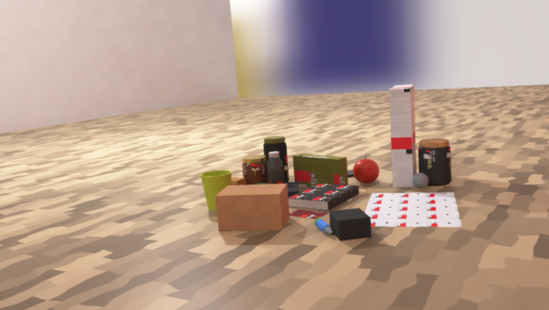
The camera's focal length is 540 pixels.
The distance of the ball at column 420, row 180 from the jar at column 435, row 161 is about 0.07 m.
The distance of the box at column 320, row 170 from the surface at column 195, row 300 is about 0.76 m.
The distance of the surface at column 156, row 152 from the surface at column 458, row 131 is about 1.41 m.
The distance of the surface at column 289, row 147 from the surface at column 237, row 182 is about 0.87 m.
